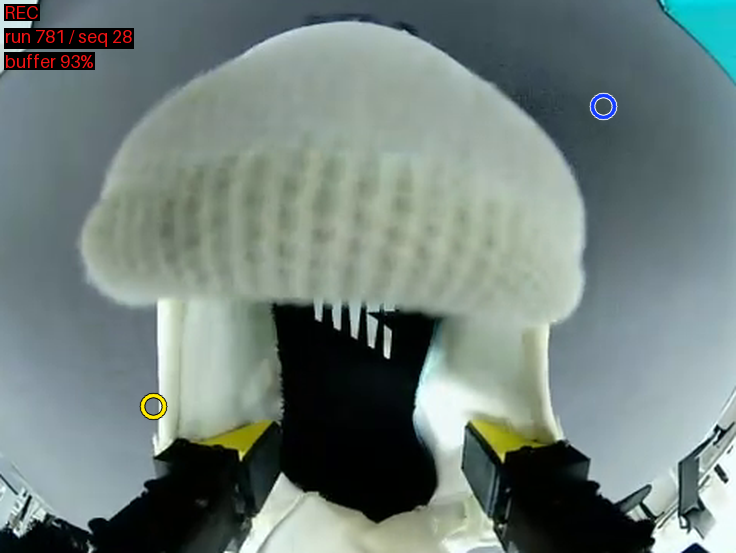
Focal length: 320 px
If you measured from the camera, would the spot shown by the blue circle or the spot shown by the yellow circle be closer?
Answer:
The spot shown by the blue circle
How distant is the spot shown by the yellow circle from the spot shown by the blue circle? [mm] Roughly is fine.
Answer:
323 millimeters
